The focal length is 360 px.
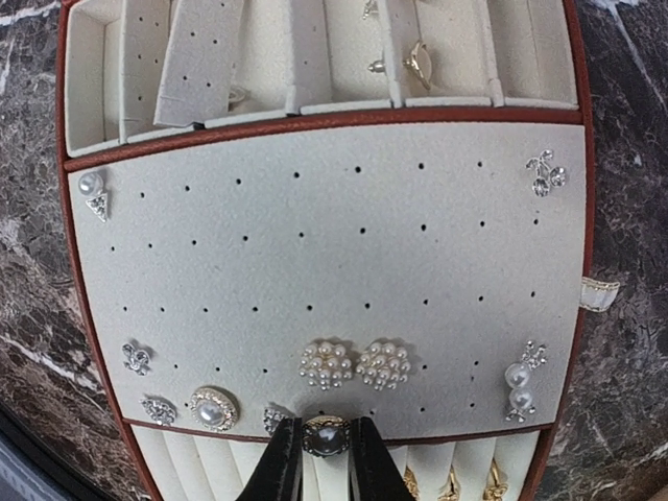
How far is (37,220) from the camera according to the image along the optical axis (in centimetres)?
12.1

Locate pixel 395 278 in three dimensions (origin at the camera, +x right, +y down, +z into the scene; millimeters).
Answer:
(17, 6, 84)

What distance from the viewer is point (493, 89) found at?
0.241 ft

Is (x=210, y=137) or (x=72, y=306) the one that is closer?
(x=210, y=137)

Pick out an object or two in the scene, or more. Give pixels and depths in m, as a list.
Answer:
- pearl drop [519, 381]: 0.081 m
- cherry-shaped sparkly stud [545, 172]: 0.073 m
- rimmed pearl stud [211, 408]: 0.096 m

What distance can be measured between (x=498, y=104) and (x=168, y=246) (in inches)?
3.60

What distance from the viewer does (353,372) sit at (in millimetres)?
91

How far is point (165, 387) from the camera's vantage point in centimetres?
10.1

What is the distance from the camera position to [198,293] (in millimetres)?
92

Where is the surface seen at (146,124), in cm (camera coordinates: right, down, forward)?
(-5.1, -3.6, 9.0)

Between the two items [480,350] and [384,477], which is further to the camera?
[480,350]

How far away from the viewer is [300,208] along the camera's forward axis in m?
0.084

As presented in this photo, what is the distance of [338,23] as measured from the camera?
8.9 cm

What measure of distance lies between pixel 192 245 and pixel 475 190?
0.072 meters

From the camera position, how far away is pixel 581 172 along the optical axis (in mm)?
72

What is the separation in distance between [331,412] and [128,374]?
0.221ft

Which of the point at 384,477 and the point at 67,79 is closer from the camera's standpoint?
the point at 384,477
